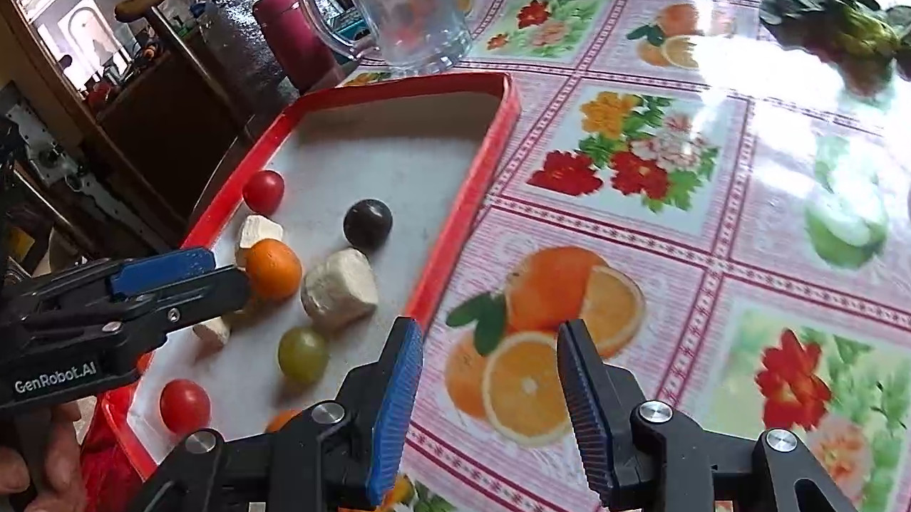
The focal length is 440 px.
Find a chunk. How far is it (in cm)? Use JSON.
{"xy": [340, 293], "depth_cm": 19.4}
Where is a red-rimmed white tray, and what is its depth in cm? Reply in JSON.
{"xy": [420, 146], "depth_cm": 29.0}
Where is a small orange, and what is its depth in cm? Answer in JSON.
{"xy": [273, 268], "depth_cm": 22.2}
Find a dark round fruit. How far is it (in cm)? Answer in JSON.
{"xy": [368, 223], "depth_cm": 23.1}
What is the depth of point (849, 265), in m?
0.147
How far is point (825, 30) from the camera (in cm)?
23.0
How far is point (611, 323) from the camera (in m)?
0.174
